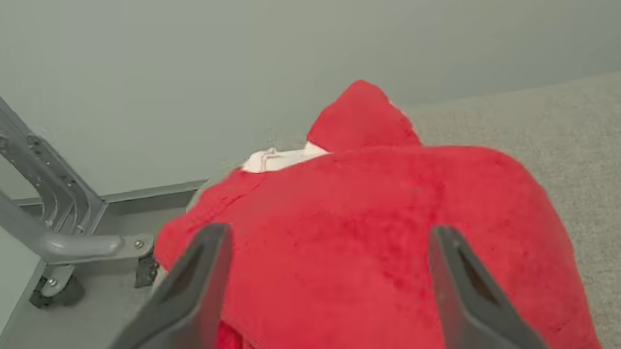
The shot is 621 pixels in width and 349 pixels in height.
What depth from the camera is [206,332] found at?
8.3 cm

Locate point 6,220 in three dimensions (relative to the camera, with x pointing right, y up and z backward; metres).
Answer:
(-0.470, -0.070, -0.746)

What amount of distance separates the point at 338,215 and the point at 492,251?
0.197 feet

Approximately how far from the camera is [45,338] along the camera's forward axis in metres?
0.815

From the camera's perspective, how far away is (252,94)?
2.338ft

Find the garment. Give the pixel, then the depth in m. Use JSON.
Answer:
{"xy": [363, 299], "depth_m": 0.165}

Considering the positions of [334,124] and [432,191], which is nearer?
[432,191]

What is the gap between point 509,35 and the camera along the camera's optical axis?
0.605m

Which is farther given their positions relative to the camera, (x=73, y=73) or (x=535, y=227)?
(x=73, y=73)

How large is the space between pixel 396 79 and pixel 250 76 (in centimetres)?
20.1

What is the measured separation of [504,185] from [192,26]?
1.810ft

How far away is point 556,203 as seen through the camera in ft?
0.857

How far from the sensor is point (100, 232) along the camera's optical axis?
3.008ft

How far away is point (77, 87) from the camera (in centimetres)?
73.8

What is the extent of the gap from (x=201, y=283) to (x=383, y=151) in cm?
14.2

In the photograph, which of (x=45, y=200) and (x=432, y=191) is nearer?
(x=432, y=191)

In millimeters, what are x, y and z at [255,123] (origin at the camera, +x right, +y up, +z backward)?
(-82, 78, -750)

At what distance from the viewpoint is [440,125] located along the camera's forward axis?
13.70 inches
